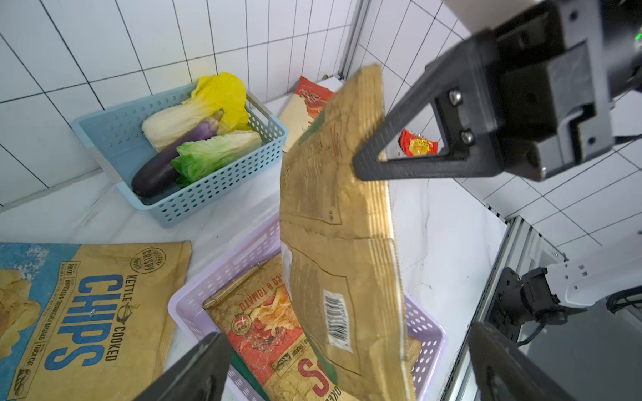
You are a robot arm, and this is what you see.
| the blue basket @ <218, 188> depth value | 0.47 m |
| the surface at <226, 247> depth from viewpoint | 0.44 m |
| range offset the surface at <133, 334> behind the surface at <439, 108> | 0.22 m |
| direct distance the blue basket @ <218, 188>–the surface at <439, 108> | 0.43 m |
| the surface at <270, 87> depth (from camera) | 0.67 m |
